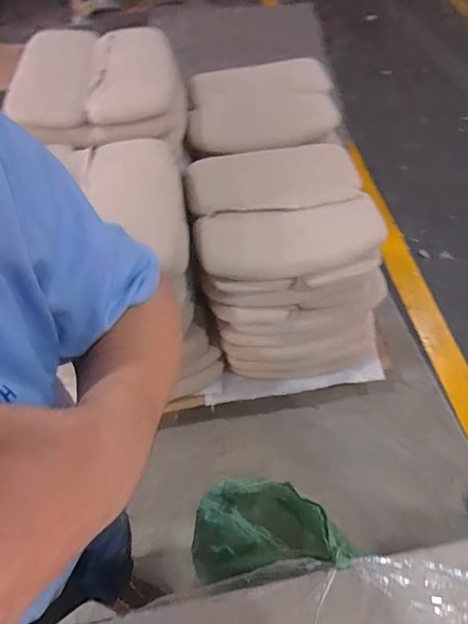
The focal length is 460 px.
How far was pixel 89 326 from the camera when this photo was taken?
0.320 meters

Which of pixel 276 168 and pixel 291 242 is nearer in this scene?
pixel 291 242

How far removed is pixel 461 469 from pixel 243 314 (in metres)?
0.800

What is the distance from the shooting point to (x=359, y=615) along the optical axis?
0.514 meters

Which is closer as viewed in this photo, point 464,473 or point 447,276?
point 464,473

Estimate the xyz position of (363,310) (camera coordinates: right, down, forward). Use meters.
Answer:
(0.361, -0.005, 1.280)

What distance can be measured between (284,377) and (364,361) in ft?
0.816

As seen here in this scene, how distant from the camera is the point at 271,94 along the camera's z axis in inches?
58.40

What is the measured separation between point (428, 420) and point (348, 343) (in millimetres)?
382

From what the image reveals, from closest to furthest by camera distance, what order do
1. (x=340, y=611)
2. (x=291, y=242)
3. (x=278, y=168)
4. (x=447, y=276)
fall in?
(x=340, y=611)
(x=291, y=242)
(x=278, y=168)
(x=447, y=276)

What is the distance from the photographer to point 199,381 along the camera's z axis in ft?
4.490

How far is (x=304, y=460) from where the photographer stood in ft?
4.549

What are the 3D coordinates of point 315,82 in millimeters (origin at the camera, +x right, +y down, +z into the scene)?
(262, -739, 1482)

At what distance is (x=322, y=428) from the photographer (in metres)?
1.455

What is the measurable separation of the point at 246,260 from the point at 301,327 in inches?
10.99

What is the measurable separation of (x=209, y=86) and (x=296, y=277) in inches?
29.82

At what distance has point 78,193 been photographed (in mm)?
298

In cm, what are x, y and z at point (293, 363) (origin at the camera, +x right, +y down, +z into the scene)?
(17.7, 15.2, 136.8)

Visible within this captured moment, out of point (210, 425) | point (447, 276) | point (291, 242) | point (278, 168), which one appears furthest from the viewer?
point (447, 276)

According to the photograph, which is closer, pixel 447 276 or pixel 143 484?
pixel 143 484

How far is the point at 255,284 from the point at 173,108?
0.534 meters

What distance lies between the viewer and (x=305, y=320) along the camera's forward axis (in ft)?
4.056

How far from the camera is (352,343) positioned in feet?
4.457
